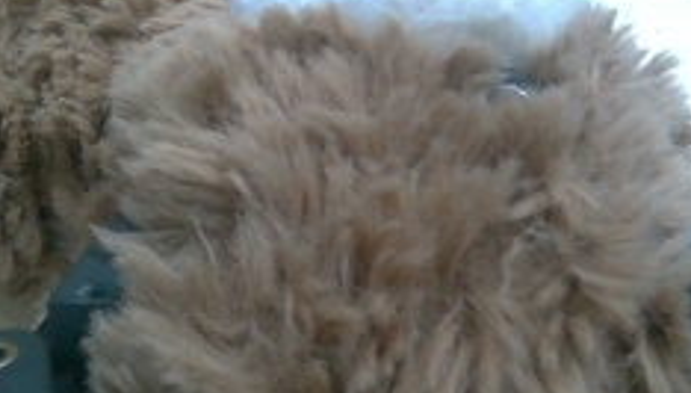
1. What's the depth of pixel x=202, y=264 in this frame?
~3 inches.
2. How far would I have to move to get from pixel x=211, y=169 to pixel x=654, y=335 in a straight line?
~2 inches.
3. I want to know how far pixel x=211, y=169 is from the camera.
~3 inches.
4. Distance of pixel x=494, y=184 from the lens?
~3 inches.
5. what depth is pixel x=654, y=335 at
~3 inches.
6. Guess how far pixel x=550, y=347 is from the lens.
~3 inches.
